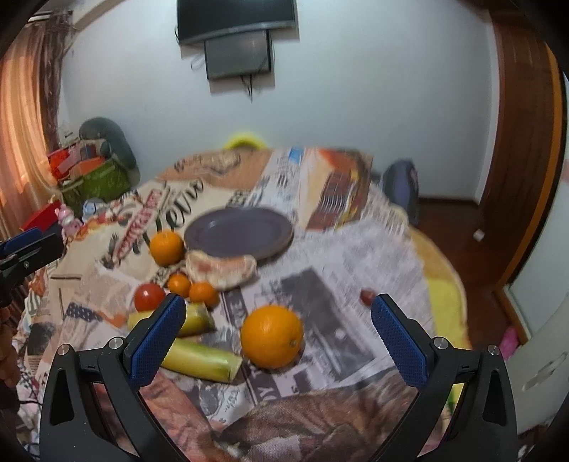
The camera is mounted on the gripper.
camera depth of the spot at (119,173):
131 cm
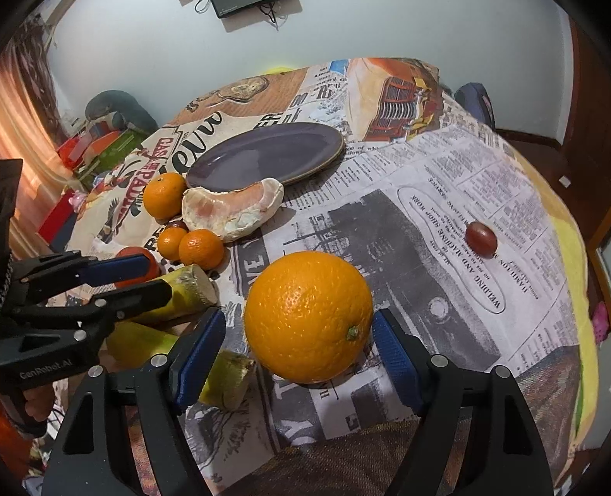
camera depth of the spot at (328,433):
10 cm
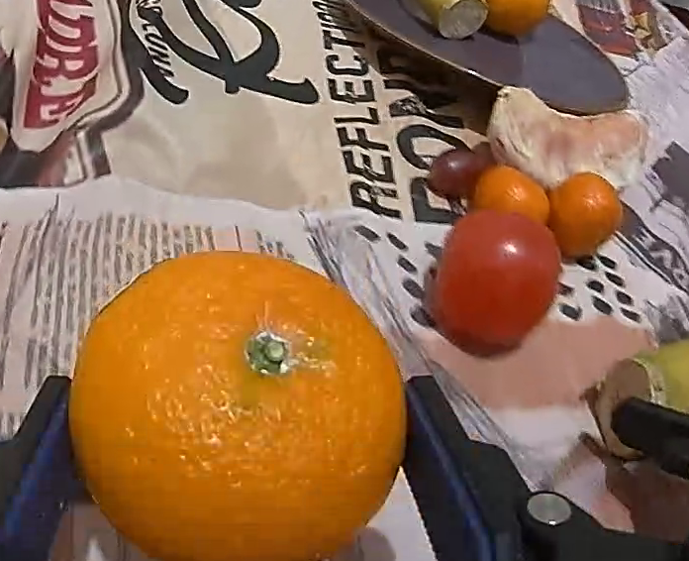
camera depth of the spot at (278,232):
23 cm
